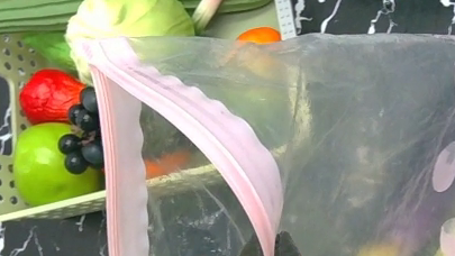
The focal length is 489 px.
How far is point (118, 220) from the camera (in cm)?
17.2
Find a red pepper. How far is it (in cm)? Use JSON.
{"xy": [49, 94], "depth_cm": 44.7}
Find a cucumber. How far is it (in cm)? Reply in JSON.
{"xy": [46, 7], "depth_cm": 42.3}
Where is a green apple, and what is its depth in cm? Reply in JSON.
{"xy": [40, 164], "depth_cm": 40.2}
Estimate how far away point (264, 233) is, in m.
0.119
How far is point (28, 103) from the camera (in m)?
0.448
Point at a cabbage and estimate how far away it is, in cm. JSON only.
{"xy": [130, 13], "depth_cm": 35.5}
